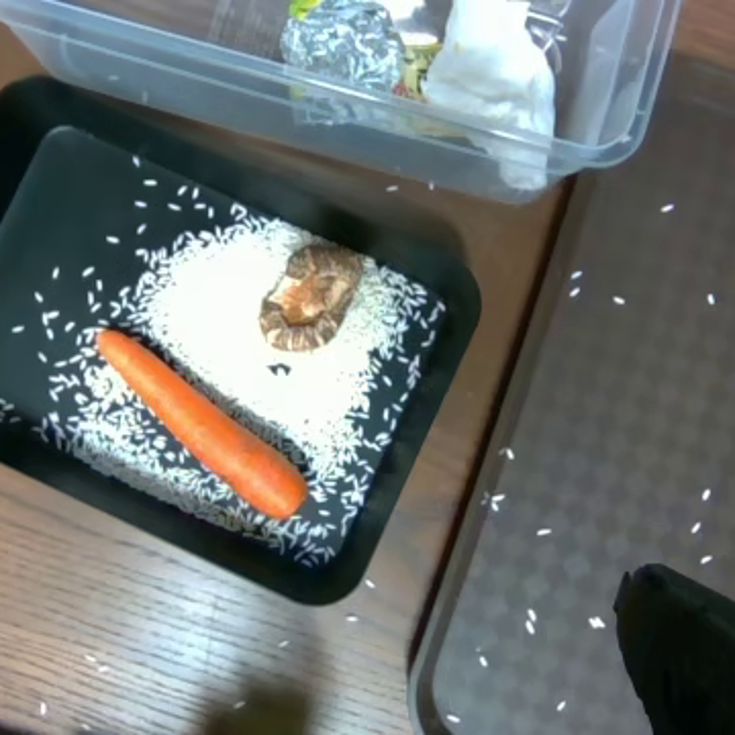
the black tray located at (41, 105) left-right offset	147 mm to the left
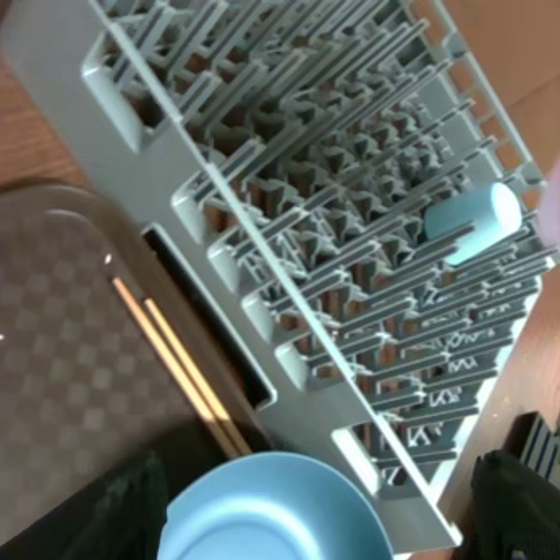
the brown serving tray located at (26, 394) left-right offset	167 mm to the left
